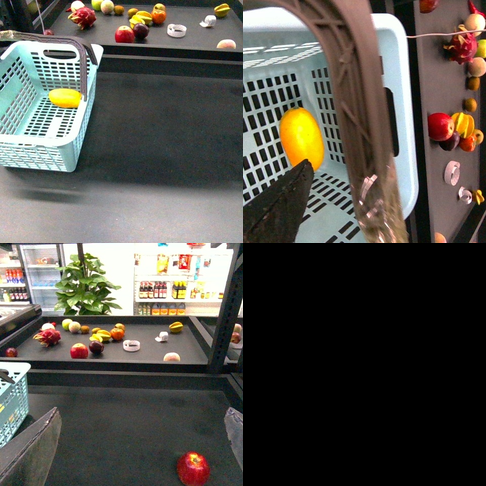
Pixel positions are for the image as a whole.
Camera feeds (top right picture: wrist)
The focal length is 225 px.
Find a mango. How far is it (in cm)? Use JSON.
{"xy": [301, 138], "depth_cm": 32.8}
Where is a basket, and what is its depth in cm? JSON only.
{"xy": [251, 70], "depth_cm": 32.0}
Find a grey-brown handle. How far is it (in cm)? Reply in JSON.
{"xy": [352, 98], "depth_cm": 7.1}
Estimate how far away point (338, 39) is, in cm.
6.7
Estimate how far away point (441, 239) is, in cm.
90.1
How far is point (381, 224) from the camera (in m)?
0.087
